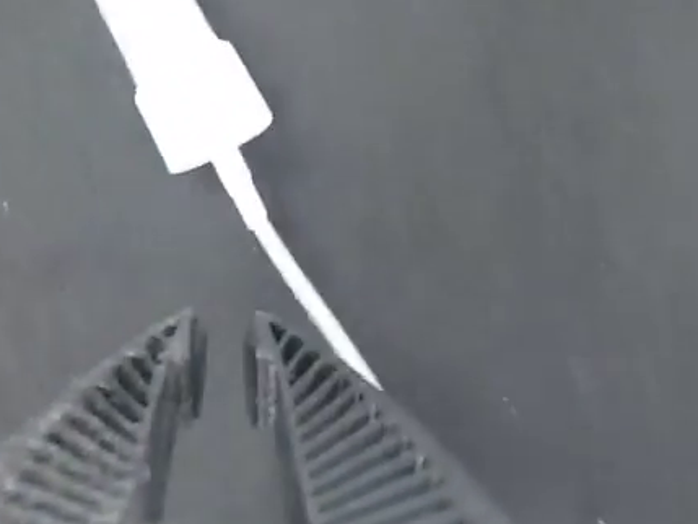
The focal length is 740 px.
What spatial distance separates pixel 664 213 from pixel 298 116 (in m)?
0.090

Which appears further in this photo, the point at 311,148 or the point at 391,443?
the point at 311,148

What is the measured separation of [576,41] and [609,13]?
11 mm

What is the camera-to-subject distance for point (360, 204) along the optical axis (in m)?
0.166

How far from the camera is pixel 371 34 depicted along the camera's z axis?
16.5 cm

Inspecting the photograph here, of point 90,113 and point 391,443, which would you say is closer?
point 391,443

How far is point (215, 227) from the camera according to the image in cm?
15.9

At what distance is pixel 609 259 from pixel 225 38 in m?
0.102

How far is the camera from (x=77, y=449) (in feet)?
0.308

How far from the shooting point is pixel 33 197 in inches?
5.92

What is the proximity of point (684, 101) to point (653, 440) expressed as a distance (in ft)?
0.263

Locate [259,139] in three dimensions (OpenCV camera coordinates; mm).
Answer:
(-20, -27, 161)

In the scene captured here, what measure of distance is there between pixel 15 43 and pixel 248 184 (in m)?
0.058

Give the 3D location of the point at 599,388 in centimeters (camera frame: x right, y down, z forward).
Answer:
(5.8, 2.9, 18.1)

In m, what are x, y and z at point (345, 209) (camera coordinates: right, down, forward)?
(-0.001, -0.012, 0.165)

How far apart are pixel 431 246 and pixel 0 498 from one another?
0.109 m

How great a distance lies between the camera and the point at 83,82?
15.2 centimetres

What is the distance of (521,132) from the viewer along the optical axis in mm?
174

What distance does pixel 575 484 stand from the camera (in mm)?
180

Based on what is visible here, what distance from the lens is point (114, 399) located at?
10.5 cm

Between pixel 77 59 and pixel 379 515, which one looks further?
pixel 77 59
